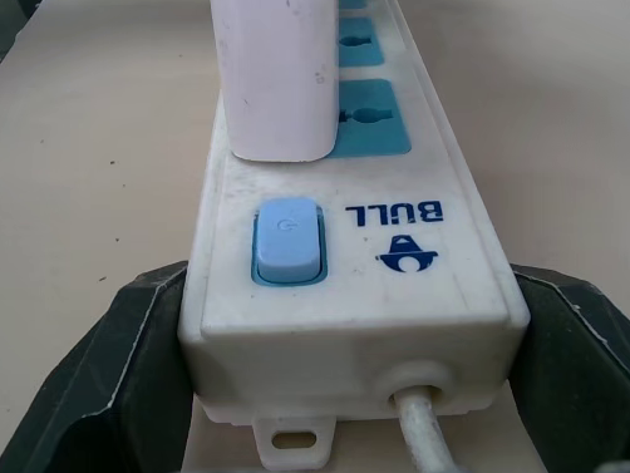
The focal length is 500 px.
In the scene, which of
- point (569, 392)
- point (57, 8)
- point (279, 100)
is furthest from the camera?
point (57, 8)

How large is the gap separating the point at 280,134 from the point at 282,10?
2.4 centimetres

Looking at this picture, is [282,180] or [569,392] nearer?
[569,392]

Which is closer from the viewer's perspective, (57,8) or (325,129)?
(325,129)

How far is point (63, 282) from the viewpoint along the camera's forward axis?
131 mm

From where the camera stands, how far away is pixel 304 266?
8.1 cm

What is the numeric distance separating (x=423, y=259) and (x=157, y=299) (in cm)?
4.4

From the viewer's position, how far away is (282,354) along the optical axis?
0.258 ft

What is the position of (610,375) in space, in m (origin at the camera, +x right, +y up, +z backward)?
(0.038, -0.018, -0.064)

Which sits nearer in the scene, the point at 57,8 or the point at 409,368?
the point at 409,368

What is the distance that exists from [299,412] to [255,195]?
41 mm

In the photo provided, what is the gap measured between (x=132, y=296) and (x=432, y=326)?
4.6cm

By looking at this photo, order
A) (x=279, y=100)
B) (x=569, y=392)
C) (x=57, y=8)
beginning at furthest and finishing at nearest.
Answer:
(x=57, y=8) → (x=279, y=100) → (x=569, y=392)

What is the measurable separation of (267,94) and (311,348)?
0.156 ft

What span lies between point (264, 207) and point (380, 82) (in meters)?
0.06

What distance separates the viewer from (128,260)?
13.7 cm

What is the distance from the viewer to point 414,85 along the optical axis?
0.412 feet

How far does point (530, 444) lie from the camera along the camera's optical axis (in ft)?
0.32

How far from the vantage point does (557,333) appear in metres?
0.07

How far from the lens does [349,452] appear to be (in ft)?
0.33

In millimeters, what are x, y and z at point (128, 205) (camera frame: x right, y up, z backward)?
(-58, 10, -153)

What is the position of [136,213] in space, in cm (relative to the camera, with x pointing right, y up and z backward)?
(-5.5, 0.7, -15.0)

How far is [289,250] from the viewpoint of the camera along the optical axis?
0.271 feet
